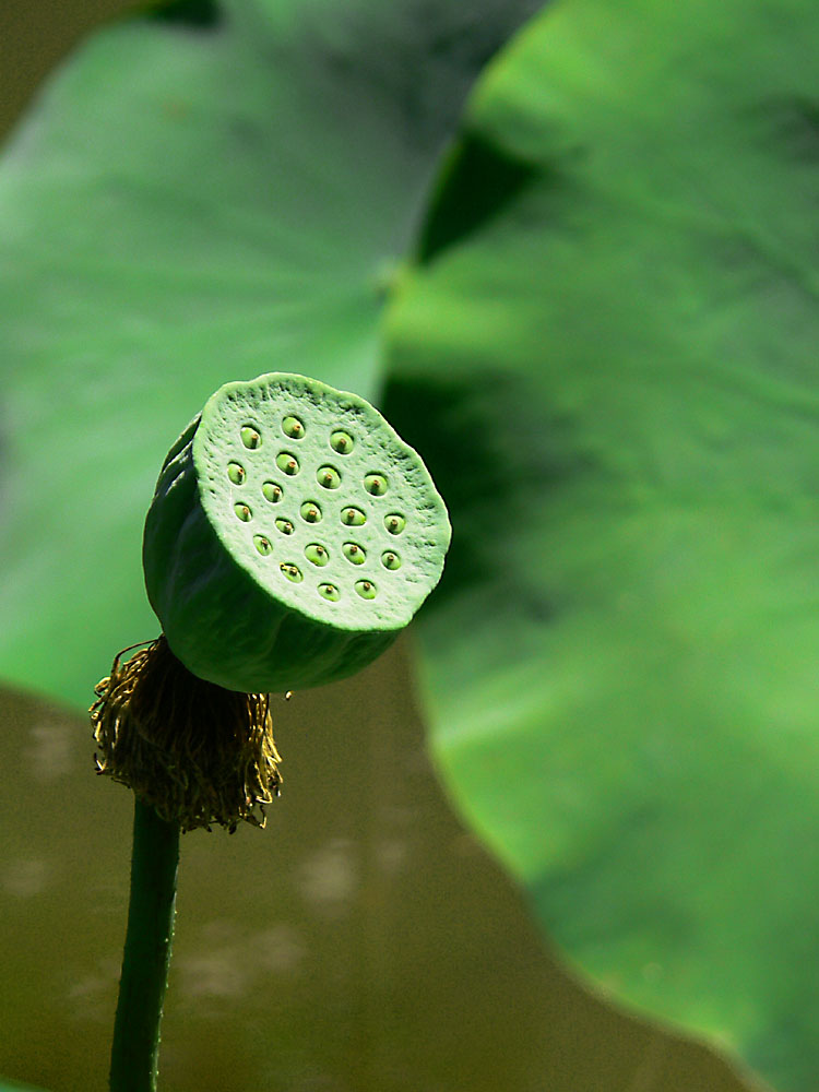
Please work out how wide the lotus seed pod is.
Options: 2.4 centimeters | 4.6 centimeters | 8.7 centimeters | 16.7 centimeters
8.7 centimeters
